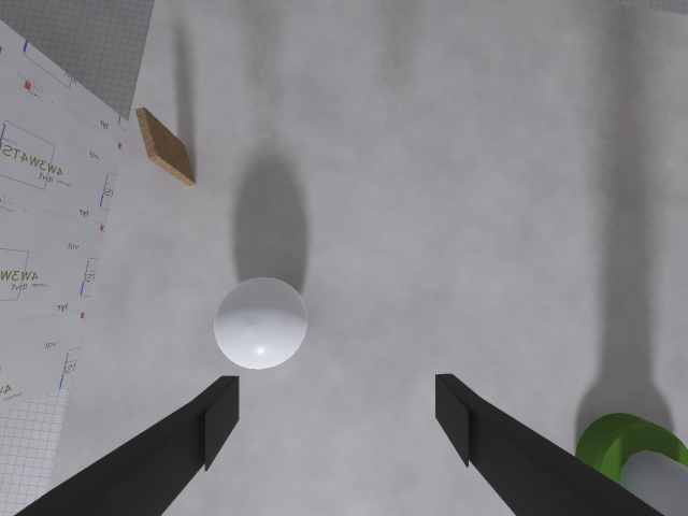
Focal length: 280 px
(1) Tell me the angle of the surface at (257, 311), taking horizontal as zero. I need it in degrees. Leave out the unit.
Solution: 21
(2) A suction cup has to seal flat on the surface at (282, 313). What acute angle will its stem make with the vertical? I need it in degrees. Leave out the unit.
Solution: 39
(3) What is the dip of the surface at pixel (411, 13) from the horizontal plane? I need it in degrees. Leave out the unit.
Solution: 0
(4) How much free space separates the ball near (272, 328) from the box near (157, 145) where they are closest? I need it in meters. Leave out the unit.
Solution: 0.104
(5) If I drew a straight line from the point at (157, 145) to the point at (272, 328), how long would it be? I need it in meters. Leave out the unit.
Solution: 0.155
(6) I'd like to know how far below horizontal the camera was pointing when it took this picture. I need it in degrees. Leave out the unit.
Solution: 84
